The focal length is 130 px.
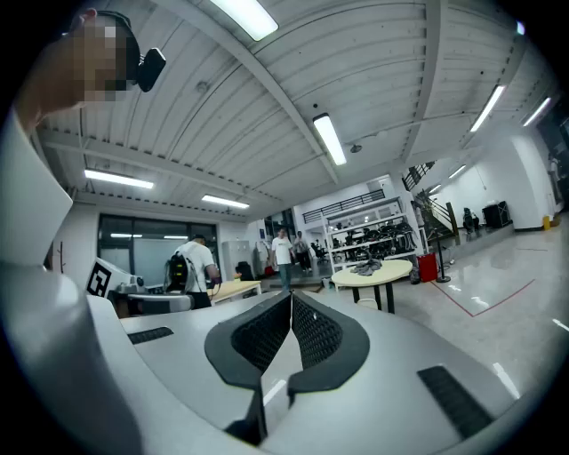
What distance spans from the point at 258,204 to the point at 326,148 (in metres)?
2.903

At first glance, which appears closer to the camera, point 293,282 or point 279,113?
point 279,113

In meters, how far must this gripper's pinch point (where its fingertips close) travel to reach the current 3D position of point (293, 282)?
4.128

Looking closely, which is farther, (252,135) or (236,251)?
(236,251)

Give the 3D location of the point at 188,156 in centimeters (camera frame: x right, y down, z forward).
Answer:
(-163.4, -110.8, 168.7)

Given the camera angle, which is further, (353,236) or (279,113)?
(353,236)

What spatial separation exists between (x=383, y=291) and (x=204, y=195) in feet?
13.135

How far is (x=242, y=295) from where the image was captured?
362.5cm

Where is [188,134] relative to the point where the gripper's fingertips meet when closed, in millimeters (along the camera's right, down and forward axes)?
(-1366, -1283, 1217)

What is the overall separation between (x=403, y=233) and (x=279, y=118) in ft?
9.840

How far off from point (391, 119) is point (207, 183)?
3.473 metres

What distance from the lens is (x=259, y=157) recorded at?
219.6cm

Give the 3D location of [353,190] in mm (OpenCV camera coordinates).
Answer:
(4008, -2244, 7856)

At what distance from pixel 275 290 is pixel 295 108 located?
4.283 metres

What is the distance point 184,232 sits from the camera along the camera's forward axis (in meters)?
3.503

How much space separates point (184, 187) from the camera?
2.461 metres

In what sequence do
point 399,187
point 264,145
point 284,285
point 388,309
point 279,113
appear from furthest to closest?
point 284,285
point 399,187
point 264,145
point 279,113
point 388,309

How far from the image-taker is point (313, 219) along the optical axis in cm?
752.2

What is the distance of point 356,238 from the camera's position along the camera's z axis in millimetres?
2859

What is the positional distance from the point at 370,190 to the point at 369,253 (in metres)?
6.476

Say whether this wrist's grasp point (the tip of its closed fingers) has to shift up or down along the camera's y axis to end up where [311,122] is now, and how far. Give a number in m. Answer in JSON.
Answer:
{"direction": "up", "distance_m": 1.559}

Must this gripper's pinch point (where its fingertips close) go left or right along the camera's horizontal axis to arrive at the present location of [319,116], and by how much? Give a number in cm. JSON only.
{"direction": "right", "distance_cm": 33.7}

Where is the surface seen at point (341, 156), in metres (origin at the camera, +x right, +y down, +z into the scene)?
(0.861, -1.153, 1.998)

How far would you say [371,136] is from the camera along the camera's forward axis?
1959 millimetres

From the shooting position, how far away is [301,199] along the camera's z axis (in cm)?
410.8

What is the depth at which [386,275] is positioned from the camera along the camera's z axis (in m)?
1.113

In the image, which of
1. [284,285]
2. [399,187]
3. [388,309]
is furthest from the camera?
[284,285]
